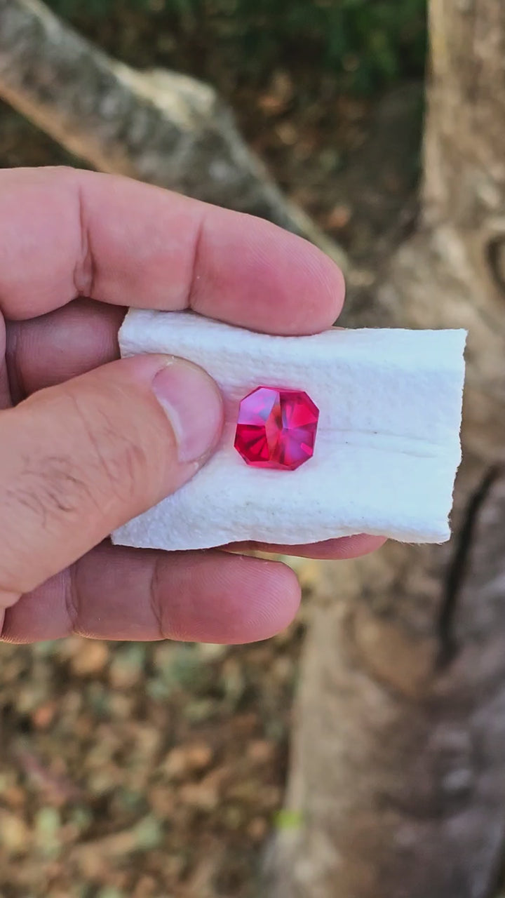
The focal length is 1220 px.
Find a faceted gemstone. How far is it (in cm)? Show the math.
Position in the image: (275, 429)
Edge pixels: (248, 464), (304, 393)
Span in pixels = √((304 − 248)² + (464 − 393)²) = 90 px
Real span ≈ 1.6 cm
Distance = focal length × real span / span in pixels = 1220 × 1.6 / 90 = 21.7 cm
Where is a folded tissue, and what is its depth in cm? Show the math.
Position in the image: (352, 441)
Edge pixels: (112, 535), (457, 427)
Span in pixels = √((457 − 112)² + (535 − 427)²) = 362 px
Real span ≈ 6.6 cm
Distance = focal length × real span / span in pixels = 1220 × 6.6 / 362 = 22.2 cm
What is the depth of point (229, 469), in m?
0.23
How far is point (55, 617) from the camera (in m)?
0.27
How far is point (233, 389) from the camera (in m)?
0.23
